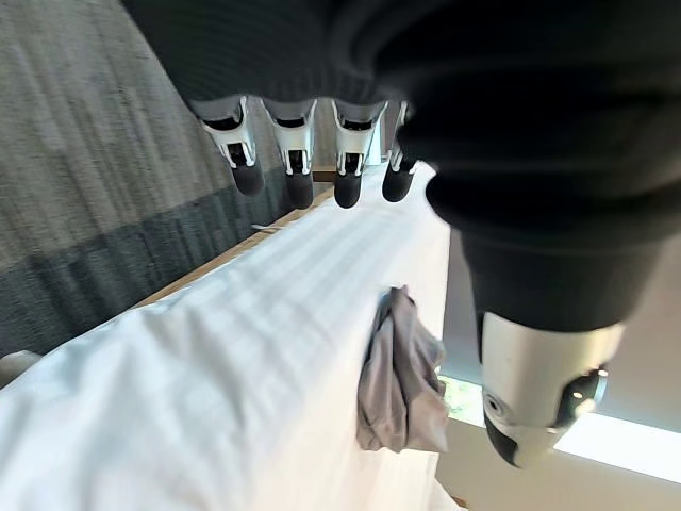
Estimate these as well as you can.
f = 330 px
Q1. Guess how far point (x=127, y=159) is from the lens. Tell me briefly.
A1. About 72.5cm from the camera.

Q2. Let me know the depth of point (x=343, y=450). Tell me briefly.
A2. Looks like 41.2cm.

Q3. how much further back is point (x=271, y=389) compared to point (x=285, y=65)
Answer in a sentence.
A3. Point (x=271, y=389) is farther by 28.5cm.

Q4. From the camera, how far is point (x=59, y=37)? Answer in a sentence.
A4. The depth is 58.4cm.

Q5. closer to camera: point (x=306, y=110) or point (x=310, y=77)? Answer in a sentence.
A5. That would be point (x=310, y=77).

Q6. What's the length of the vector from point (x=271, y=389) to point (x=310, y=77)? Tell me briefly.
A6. approx 33.2cm

